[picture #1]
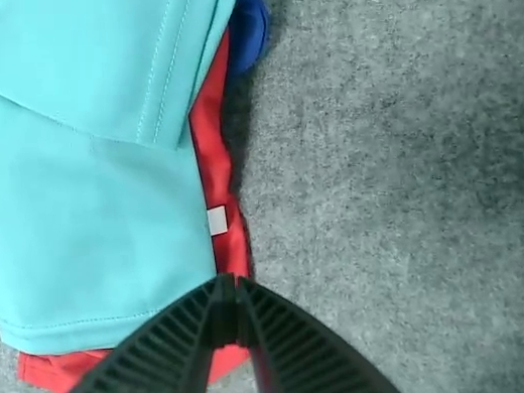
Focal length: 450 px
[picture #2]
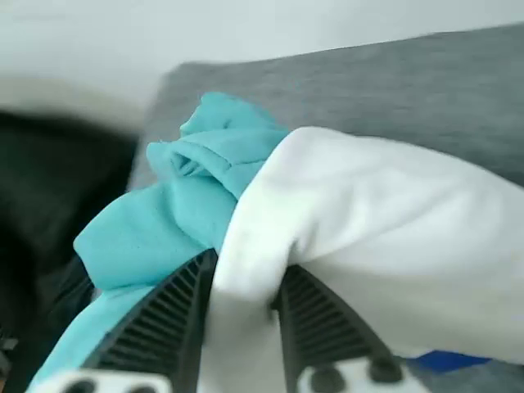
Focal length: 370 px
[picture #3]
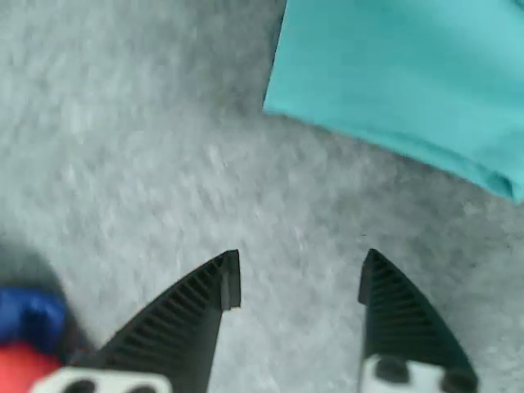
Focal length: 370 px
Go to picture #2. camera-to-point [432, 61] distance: 40.7 cm
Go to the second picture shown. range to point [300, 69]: 48.4 cm
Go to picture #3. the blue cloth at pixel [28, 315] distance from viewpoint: 17.5 cm
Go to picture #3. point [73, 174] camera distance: 17.2 cm
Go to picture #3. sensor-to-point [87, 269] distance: 19.0 cm
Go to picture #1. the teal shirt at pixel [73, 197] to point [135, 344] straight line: 12.2 cm
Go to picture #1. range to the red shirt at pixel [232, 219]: 23.1 cm
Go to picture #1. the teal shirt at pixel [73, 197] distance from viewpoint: 20.2 cm
